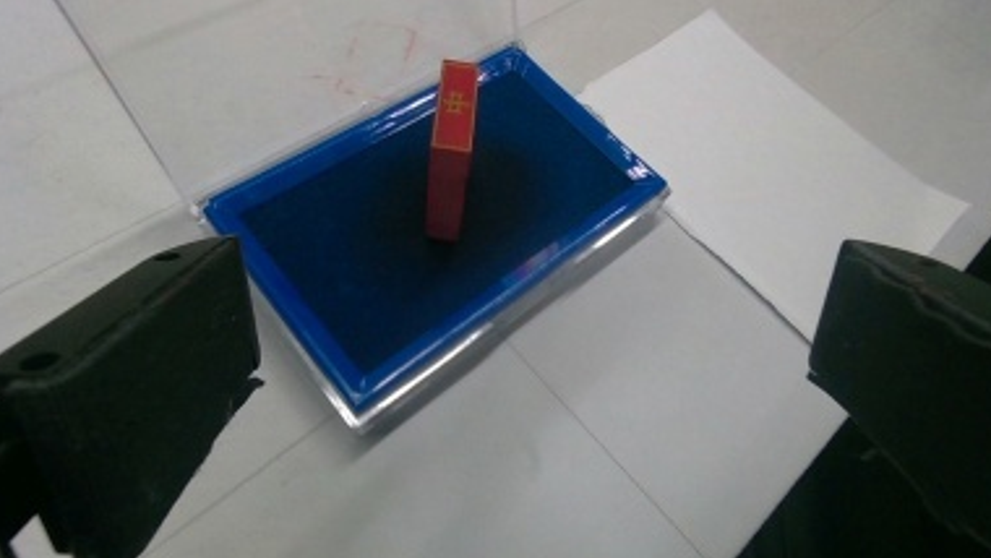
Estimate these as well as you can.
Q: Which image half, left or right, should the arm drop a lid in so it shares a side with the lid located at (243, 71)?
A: Left
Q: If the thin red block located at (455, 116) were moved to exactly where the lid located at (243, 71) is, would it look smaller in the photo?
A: Yes
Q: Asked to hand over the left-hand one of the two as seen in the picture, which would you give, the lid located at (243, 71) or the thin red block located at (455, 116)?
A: The lid
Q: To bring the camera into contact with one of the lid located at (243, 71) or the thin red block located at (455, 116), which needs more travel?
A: The lid
